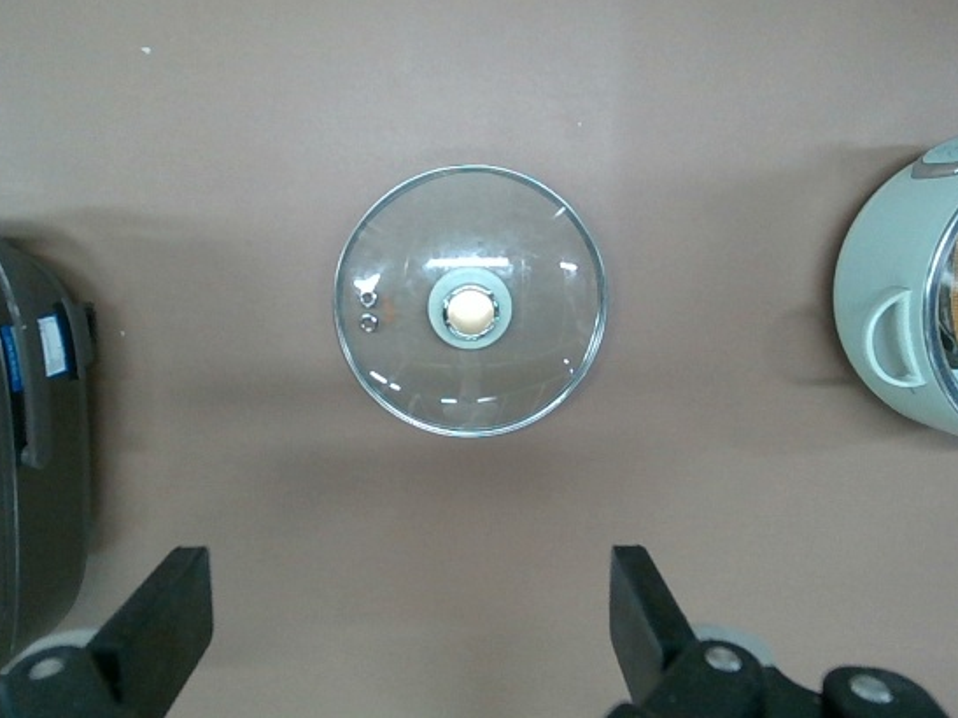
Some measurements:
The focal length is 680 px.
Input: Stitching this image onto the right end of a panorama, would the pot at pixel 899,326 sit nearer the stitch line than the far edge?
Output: no
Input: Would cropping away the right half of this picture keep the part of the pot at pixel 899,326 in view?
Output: no
